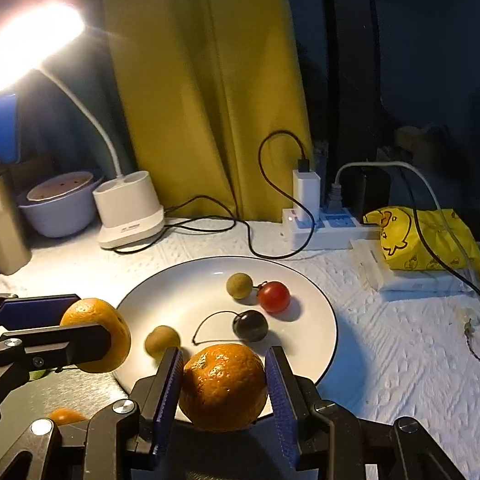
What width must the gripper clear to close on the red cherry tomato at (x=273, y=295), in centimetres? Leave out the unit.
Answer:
2.8
